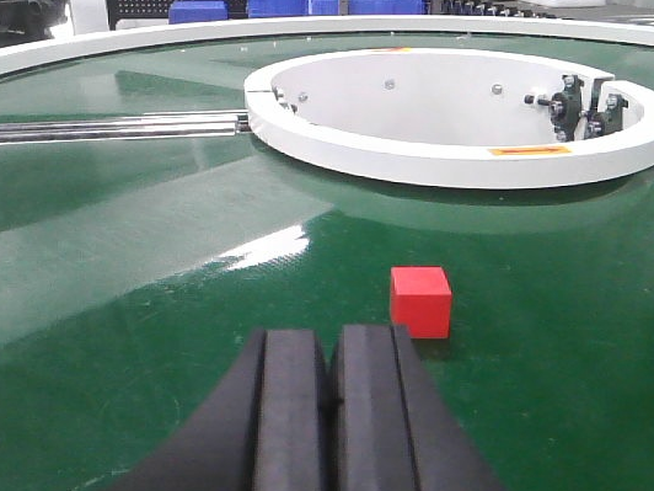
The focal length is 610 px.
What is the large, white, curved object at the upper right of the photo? It is a white ring-shaped wall or rim standing on the green surface.
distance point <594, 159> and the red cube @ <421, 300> 33.3 centimetres.
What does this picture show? A gripper's dark fingers point across a shiny green surface toward a small red block, with a white ring-shaped structure and metal rails behind it.
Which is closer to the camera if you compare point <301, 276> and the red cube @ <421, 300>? The red cube @ <421, 300>.
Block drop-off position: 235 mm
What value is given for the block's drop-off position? The drop-off position is given as 235 mm.
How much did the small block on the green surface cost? Can't tell from the photo.
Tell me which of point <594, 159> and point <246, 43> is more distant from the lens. Point <246, 43>.
